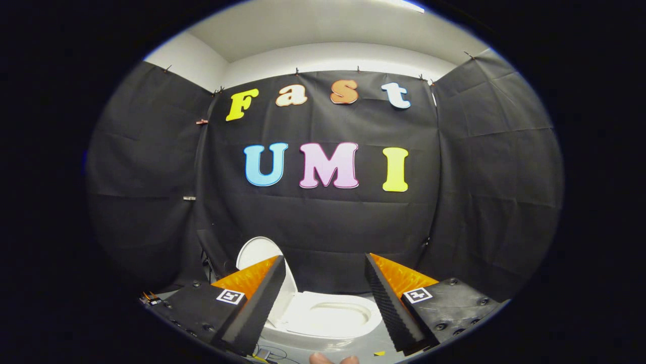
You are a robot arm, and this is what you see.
**For this image, determine the depth of the dark stand at x=209, y=258.**
0.939m

**The spot at pixel x=382, y=96 is how far from the camera?**
0.977m

**How far does the camera sit from the spot at pixel x=446, y=92?**
0.759m

**I'm trying to tell which is farther from the camera, the spot at pixel x=464, y=178 or the spot at pixel x=220, y=163.**
the spot at pixel x=220, y=163

**Measure the dark stand at x=209, y=258 to the spot at pixel x=212, y=173, straight line.**
0.770m

**In this picture, how far from the camera is the spot at pixel x=228, y=153?**
1.053m

**For this image, determine the depth of the spot at pixel x=212, y=173.**
1.046m

